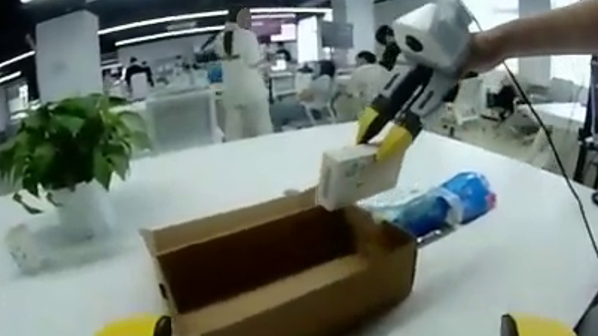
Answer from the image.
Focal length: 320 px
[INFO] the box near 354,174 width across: 6 cm
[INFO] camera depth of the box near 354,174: 34 cm
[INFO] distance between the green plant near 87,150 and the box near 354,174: 48 cm
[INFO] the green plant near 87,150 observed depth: 44 cm
